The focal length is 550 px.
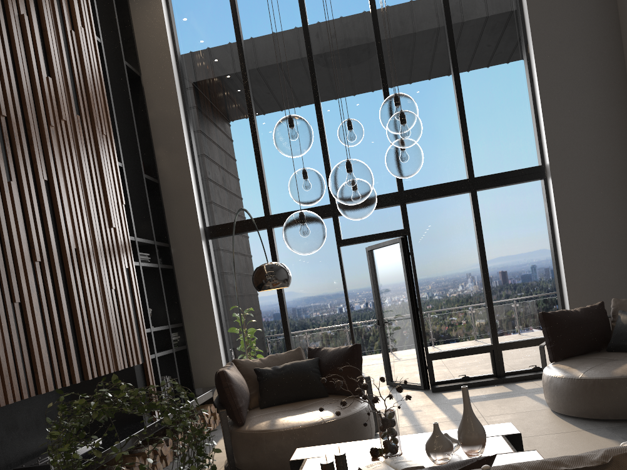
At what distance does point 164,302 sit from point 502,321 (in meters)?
4.15

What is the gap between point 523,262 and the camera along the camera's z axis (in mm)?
6754

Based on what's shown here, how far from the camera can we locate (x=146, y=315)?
6.03 m

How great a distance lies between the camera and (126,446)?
14.3ft

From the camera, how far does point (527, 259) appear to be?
675 cm

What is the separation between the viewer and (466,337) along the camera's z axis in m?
6.76

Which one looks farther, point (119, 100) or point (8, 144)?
point (119, 100)

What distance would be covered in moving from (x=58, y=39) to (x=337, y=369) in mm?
3850

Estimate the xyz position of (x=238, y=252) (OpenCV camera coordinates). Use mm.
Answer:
(-983, 238, 7258)

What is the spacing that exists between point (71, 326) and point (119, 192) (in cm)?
178

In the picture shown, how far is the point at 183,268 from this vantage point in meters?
7.06

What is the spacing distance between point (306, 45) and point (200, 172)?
2.07m

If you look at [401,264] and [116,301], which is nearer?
[116,301]

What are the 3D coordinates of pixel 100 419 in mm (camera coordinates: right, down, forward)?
(-447, 384, 1103)

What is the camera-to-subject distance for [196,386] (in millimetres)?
6891

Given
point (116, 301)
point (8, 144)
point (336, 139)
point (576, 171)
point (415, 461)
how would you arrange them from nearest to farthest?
point (415, 461)
point (8, 144)
point (116, 301)
point (576, 171)
point (336, 139)

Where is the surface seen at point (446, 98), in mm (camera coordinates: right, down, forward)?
(1634, -1652, 7081)

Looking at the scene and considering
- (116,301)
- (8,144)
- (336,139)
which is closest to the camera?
(8,144)

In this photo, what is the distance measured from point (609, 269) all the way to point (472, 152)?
6.95 feet

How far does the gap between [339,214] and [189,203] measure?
191 cm

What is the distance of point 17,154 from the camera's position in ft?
13.5

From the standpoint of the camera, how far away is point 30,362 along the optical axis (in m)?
3.72
